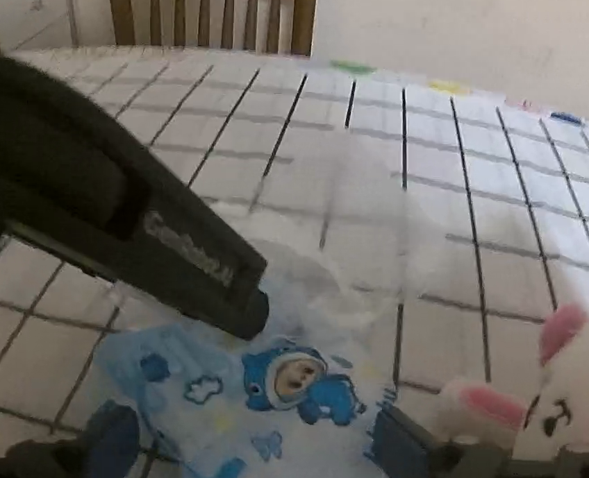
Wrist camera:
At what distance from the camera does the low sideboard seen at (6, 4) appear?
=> ~79.5 cm.
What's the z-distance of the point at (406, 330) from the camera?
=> ~20.7 cm.
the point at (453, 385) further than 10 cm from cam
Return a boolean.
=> True
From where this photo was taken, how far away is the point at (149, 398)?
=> ~15.6 cm.
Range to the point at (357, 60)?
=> ~109.5 cm.
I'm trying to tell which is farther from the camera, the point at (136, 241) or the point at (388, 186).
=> The point at (388, 186).
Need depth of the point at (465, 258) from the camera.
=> ~24.5 cm.
